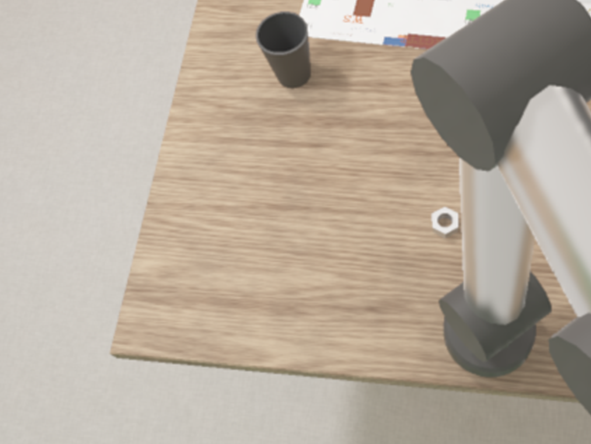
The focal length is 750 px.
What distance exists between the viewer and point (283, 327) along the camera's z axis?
3.110ft

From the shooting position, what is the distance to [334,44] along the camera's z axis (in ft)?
3.64

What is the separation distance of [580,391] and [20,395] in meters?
1.62

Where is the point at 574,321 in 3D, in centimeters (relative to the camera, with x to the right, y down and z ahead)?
(15.5, 5.5, 41.1)

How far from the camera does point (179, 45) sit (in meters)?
2.14

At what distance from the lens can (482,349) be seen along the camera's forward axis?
2.502 ft

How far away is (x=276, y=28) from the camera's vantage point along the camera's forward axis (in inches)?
41.22

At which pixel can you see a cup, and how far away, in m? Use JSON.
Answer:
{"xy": [284, 38], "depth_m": 1.066}

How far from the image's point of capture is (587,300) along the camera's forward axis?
40.3 centimetres

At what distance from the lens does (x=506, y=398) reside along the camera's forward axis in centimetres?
160.6

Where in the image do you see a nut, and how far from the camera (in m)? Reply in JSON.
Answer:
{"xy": [444, 214], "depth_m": 0.960}

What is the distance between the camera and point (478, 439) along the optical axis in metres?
1.58

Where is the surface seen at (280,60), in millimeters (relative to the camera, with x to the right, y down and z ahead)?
(-19, -217, 1013)
